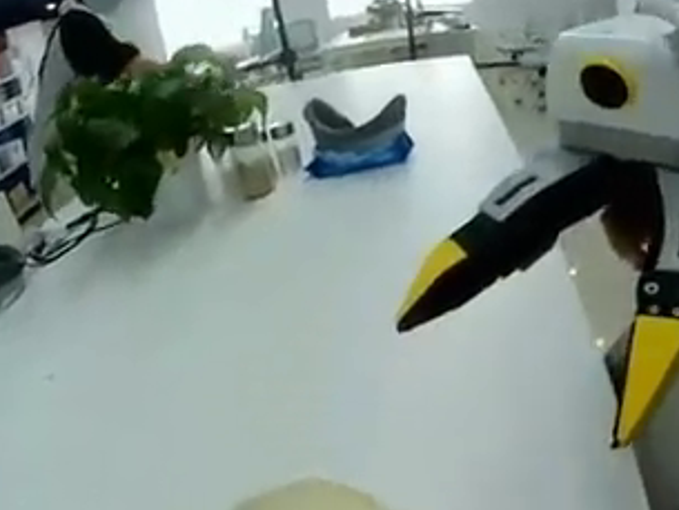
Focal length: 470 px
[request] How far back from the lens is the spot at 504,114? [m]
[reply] The spot at 504,114 sits 3.551 meters from the camera.
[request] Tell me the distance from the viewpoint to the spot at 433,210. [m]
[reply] The estimated depth of the spot at 433,210 from the camera is 0.598 meters.
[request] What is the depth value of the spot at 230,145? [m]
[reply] From where the picture was taken, the spot at 230,145 is about 0.761 meters away.
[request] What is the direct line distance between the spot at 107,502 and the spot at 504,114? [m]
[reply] The spot at 107,502 and the spot at 504,114 are 3.805 meters apart.
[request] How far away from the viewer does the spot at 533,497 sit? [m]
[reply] The depth of the spot at 533,497 is 0.246 meters.
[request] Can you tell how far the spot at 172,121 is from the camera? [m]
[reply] In camera coordinates, the spot at 172,121 has a depth of 0.678 meters.
